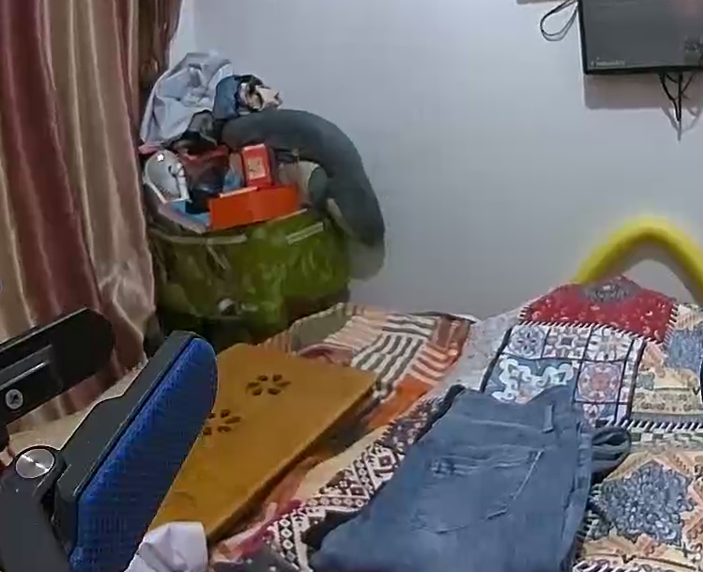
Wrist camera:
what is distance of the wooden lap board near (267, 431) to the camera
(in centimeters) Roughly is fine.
Approximately 85 cm.

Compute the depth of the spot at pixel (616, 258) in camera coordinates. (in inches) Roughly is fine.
It's about 60 in away.

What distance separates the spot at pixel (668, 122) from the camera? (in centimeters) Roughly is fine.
132 cm or so.

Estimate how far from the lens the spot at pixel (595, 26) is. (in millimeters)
Roughly 1284 mm from the viewpoint.

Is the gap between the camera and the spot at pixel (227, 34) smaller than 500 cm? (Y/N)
Y.

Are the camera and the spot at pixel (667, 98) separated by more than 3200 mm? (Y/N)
N.

